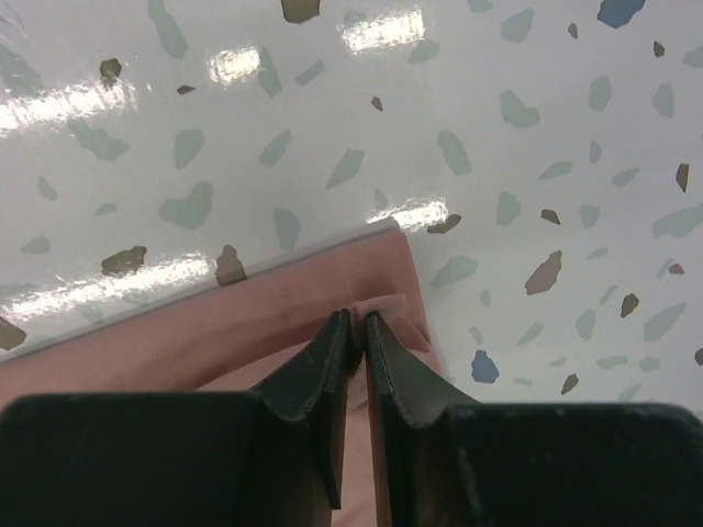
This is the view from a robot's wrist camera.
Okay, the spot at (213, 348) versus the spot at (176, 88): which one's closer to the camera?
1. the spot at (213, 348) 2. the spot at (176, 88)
2. the spot at (176, 88)

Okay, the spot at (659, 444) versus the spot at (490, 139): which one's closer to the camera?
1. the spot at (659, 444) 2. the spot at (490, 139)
1. the spot at (659, 444)

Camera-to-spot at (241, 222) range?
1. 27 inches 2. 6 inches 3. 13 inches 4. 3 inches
2. 6 inches

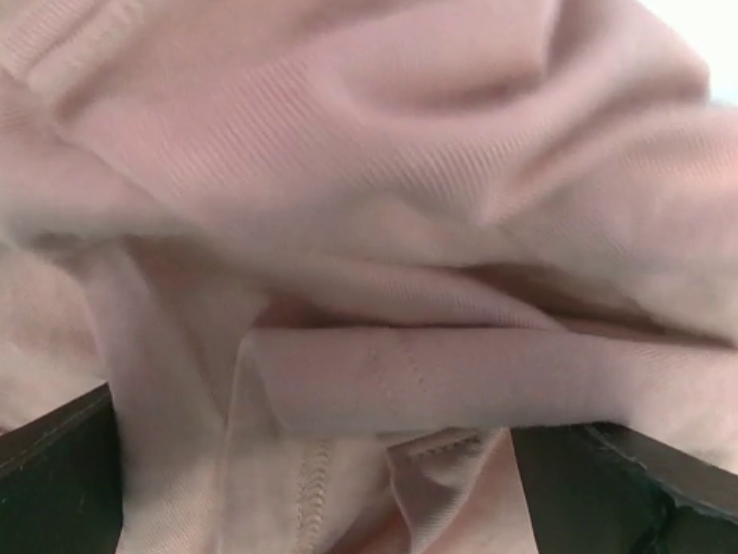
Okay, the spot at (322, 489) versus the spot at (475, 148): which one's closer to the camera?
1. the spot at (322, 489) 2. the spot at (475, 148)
2. the spot at (475, 148)

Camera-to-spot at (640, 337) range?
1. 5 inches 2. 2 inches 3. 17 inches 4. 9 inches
1. 5 inches

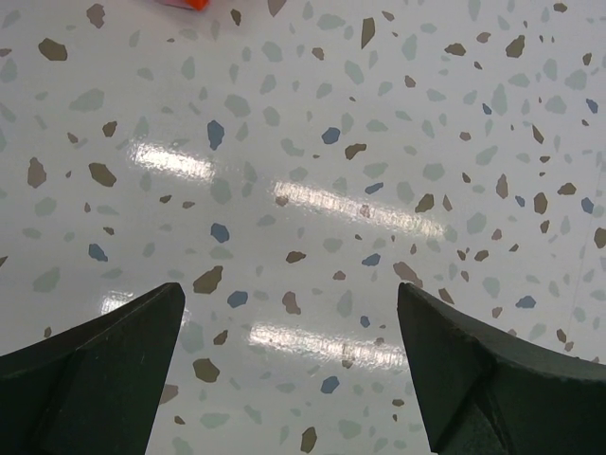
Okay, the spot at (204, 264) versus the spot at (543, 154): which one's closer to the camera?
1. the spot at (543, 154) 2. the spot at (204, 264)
2. the spot at (204, 264)

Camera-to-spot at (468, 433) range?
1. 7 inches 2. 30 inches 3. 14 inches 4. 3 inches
4. 3 inches

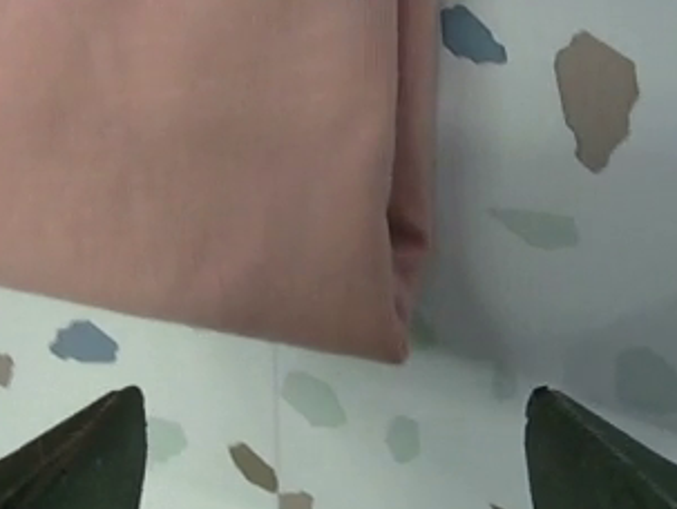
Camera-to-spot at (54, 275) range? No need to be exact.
7 inches

